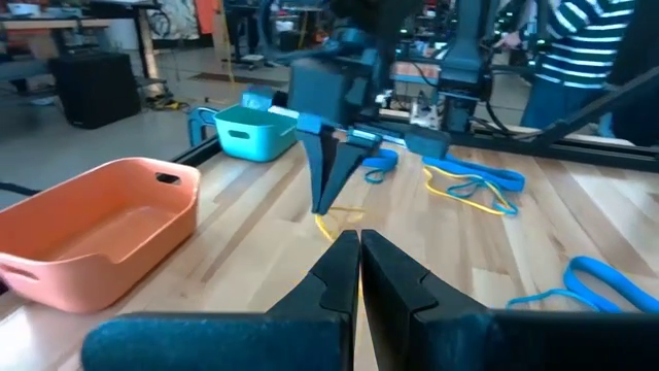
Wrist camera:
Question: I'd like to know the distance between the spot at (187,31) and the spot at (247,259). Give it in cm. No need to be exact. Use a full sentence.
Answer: A string stretched from the spot at (187,31) to the spot at (247,259) would measure 574 centimetres.

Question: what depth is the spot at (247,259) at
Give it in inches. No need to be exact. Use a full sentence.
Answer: Seen from the camera, the spot at (247,259) lies at a depth of 12 inches.

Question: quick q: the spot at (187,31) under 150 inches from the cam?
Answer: no

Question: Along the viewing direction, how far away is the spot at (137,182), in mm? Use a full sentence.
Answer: The depth of the spot at (137,182) is 349 millimetres.

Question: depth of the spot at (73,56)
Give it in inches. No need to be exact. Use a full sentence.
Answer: The spot at (73,56) is at a depth of 108 inches.

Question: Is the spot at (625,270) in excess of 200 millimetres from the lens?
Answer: yes

